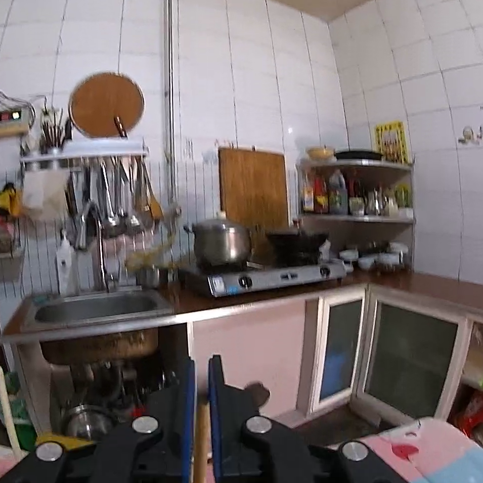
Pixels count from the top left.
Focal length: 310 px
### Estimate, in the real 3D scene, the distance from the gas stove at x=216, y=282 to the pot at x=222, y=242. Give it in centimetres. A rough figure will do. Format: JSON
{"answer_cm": 20}

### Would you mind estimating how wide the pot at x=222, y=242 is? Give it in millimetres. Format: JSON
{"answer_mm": 241}

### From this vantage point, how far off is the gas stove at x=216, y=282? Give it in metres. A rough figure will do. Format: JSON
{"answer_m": 1.13}

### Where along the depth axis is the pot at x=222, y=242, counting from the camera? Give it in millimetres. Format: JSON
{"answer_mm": 1234}

